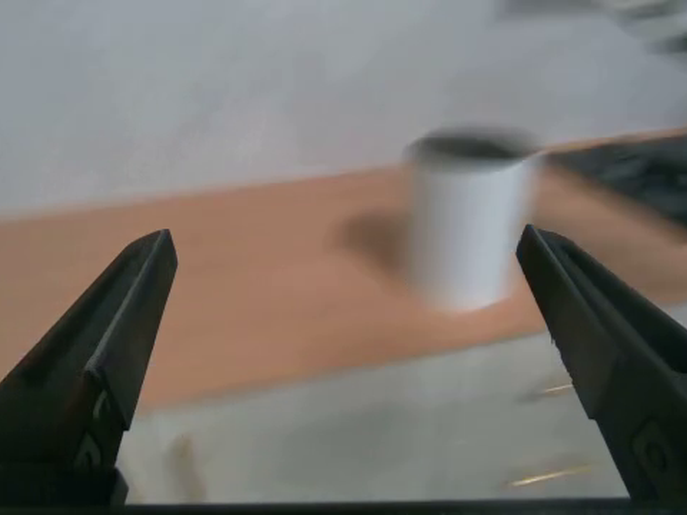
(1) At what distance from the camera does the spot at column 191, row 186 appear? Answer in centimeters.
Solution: 101.8
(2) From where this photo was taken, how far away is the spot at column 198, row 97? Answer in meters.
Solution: 0.925
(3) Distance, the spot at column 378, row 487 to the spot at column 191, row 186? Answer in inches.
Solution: 28.1
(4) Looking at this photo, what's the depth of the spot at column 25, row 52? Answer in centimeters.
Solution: 79.4
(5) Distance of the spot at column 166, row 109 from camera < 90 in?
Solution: Yes
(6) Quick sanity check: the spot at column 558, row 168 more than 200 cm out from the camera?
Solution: No
